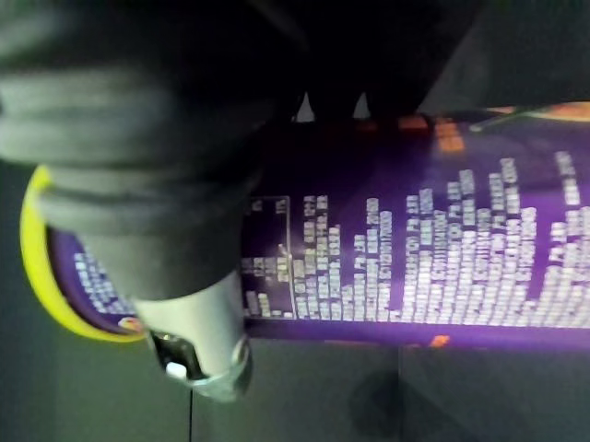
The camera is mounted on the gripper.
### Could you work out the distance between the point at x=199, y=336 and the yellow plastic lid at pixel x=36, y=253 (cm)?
I'd say 5.9 cm.

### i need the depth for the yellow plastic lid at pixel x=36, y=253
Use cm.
Depth: 8.4 cm.

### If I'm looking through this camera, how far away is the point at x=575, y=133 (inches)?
Roughly 2.7 in.

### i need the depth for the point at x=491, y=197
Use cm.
Maybe 6.7 cm.

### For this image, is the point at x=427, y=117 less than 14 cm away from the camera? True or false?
true

